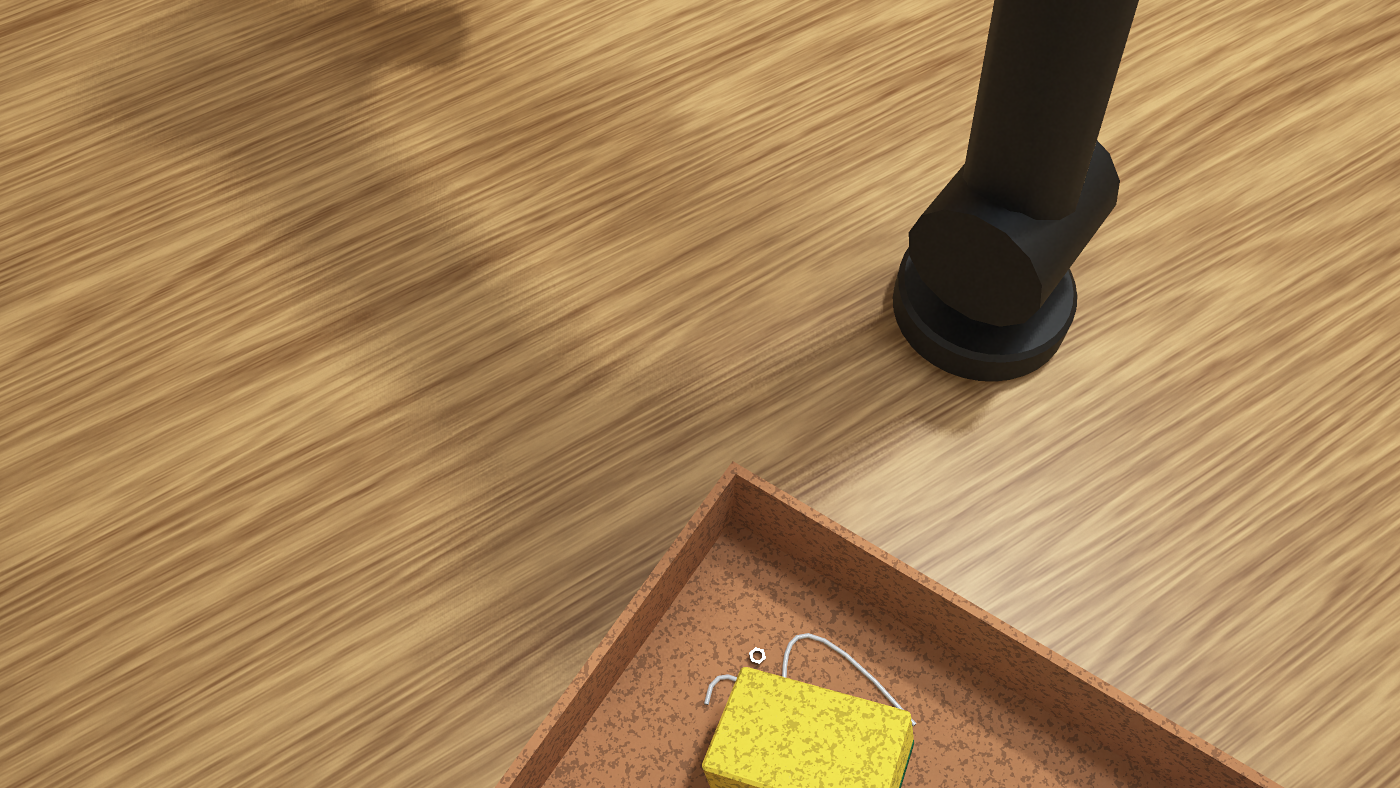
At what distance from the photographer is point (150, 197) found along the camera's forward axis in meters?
0.993

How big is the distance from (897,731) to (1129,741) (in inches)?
6.35

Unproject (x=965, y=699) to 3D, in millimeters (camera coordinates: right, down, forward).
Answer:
(171, 197, 796)

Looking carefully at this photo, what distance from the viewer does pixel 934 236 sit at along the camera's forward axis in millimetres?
834

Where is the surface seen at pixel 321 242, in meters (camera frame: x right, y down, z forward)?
(-0.298, -0.119, 0.974)

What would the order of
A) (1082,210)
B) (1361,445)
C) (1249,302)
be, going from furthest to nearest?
(1249,302), (1361,445), (1082,210)

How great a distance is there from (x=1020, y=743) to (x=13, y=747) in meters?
0.633

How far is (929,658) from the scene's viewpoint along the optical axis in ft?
2.657

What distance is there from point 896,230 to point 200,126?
58.4 centimetres

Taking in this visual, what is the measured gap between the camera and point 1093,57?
2.259 feet

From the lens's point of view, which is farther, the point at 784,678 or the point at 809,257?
the point at 809,257

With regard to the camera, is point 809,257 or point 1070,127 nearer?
point 1070,127

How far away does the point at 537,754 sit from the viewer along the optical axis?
71.2 cm

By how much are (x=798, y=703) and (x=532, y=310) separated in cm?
37.9

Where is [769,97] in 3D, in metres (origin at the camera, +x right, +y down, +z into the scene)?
(0.060, -0.255, 1.060)

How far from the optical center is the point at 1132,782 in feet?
2.533

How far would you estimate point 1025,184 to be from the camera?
77.3 cm

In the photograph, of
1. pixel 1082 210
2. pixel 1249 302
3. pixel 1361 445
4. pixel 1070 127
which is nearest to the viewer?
pixel 1070 127

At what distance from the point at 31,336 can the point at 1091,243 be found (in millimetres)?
820

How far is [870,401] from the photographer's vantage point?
35.84 inches

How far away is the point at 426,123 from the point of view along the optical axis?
103.8 cm

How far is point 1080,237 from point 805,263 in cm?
22.5
